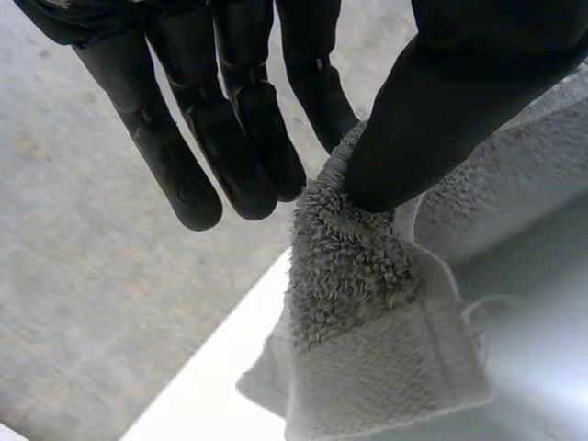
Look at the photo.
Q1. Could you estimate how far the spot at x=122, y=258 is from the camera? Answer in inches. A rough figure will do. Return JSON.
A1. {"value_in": 23}

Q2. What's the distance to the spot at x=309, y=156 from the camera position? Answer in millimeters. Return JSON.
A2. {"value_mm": 685}

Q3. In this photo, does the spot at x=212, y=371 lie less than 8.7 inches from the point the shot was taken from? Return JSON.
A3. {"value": false}

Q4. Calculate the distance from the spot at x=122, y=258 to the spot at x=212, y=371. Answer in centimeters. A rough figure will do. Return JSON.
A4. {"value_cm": 23}

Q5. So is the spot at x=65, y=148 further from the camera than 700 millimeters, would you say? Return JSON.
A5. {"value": false}

